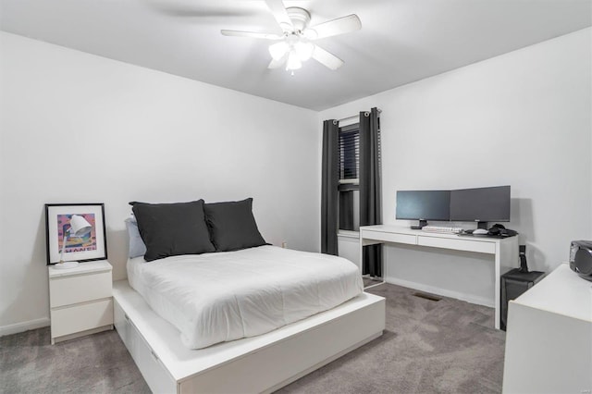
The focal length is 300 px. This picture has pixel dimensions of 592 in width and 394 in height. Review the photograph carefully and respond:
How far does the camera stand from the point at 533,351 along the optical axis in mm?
1060

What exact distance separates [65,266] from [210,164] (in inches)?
67.3

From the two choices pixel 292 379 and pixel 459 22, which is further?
pixel 459 22

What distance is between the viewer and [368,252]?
3.78 metres

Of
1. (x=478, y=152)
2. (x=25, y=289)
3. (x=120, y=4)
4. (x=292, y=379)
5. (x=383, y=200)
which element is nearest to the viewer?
(x=292, y=379)

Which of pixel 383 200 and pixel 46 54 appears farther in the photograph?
pixel 383 200

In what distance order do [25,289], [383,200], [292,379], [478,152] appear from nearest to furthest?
[292,379] → [25,289] → [478,152] → [383,200]

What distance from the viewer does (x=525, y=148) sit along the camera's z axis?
2.68 m

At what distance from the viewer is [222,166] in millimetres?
3623

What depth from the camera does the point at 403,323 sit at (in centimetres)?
248

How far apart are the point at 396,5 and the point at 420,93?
1.56m

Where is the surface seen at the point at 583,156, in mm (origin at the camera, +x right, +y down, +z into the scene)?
(2302, -323, 2393)

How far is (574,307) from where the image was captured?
1111 millimetres

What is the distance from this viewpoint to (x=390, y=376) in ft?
5.73

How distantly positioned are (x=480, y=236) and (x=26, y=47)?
4144 millimetres

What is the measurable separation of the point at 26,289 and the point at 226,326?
81.3 inches

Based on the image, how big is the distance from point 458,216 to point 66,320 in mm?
3466

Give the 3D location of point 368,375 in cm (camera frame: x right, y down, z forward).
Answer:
(43, 105, 175)

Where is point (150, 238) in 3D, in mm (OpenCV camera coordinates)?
(-1233, 348, 2525)

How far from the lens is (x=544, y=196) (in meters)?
2.57

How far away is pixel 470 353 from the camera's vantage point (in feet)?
6.57

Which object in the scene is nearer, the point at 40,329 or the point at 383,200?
the point at 40,329

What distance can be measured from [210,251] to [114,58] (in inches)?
80.9
